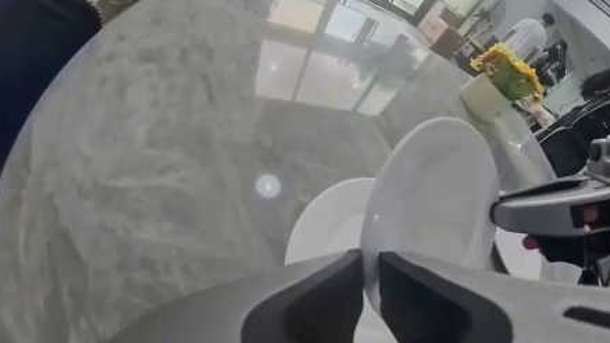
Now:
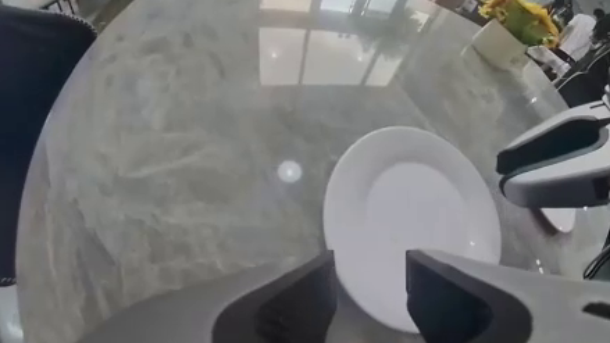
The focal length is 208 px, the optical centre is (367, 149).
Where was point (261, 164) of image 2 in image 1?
[234, 195]
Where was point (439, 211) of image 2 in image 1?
hidden
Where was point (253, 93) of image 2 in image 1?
[237, 123]
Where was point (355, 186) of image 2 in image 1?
[319, 231]
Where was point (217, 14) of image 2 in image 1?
[218, 33]
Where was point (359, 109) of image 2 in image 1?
[336, 151]
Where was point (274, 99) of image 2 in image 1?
[256, 131]
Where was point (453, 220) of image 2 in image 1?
hidden
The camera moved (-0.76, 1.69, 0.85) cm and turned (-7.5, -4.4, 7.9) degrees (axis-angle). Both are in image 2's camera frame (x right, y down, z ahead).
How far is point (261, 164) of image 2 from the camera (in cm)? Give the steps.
In image 1: (234, 195)
Lens distortion: too large to triangulate
Depth ≈ 13.5 cm
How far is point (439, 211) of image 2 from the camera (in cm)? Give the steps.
In image 1: hidden, so can't triangulate
Depth ≈ 16.0 cm
